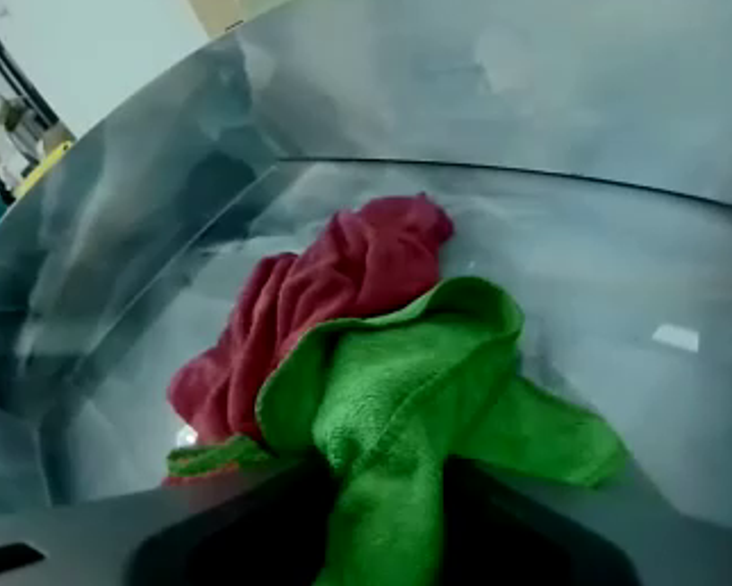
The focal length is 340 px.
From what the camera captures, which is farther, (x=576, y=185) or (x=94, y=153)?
(x=94, y=153)

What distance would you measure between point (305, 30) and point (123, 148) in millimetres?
170

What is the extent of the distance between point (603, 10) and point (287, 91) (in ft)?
0.727

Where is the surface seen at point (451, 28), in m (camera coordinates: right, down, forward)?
(0.041, -0.132, 0.141)

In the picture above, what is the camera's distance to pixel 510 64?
5.55 inches

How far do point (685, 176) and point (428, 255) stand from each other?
0.140 m

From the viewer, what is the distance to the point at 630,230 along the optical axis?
0.141 m

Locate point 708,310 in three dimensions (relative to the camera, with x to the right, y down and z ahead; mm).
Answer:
(143, 8, 105)

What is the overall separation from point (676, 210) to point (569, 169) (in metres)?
0.063

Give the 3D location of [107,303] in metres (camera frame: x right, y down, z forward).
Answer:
(-0.220, 0.010, 0.257)

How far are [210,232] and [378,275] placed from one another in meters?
0.218

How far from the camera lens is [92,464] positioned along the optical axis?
17.8cm

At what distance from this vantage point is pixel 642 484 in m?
0.093

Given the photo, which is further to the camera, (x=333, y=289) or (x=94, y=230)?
(x=94, y=230)

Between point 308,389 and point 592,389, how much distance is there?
0.103 meters

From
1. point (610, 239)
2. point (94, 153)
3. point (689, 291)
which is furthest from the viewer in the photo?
point (94, 153)

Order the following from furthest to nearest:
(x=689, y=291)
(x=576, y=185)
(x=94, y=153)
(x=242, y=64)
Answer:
(x=242, y=64) → (x=94, y=153) → (x=576, y=185) → (x=689, y=291)

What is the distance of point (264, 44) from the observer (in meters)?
0.214

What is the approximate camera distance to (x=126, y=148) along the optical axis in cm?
23.4

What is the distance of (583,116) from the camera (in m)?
0.140

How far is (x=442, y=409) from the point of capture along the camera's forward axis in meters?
0.098

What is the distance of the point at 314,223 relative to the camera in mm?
242

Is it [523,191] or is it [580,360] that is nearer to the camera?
[580,360]
